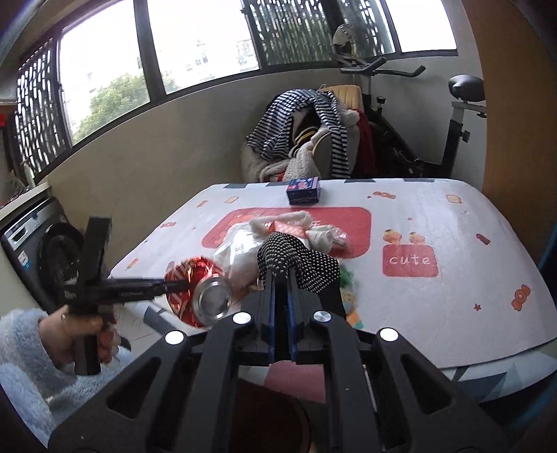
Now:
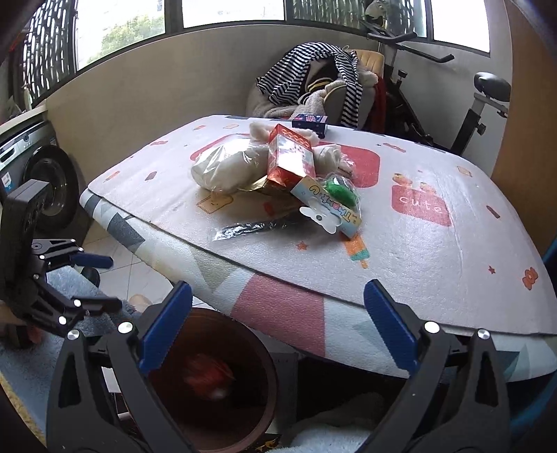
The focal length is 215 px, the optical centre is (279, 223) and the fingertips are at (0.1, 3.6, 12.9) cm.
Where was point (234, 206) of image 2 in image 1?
[250, 297]
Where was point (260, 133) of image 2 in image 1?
[260, 230]
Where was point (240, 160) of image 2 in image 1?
[248, 261]
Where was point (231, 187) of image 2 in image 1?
[245, 285]
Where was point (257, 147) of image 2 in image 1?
[260, 244]
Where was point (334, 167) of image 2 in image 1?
[328, 248]
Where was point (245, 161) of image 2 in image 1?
[252, 261]
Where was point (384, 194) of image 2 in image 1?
[376, 259]
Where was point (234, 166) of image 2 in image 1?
[245, 268]
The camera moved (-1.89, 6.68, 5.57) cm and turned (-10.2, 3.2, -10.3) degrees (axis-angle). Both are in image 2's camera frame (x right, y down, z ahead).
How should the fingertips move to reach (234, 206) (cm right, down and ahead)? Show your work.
Match in image 1: (250, 297)
Lens distortion: too large to triangulate
Estimated depth ≈ 27.0 cm
Right of the camera ≈ -5.8 cm
Down from the camera ≈ -2.2 cm
From the fingertips = (right, down, depth) - fingertips = (-5.8, -2.2, 27.0) - (0.1, 3.6, 12.9) = (-5.9, -5.8, 14.1) cm
Between the fingers? no
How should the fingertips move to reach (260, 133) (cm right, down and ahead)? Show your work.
Match in image 1: (260, 230)
Lens distortion: too large to triangulate
Estimated depth ≈ 27.9 cm
Right of the camera ≈ -2.5 cm
Down from the camera ≈ -12.4 cm
From the fingertips = (right, down, depth) - fingertips = (-2.5, -12.4, 27.9) - (0.1, 3.6, 12.9) = (-2.6, -16.0, 15.0) cm
Between the fingers? no
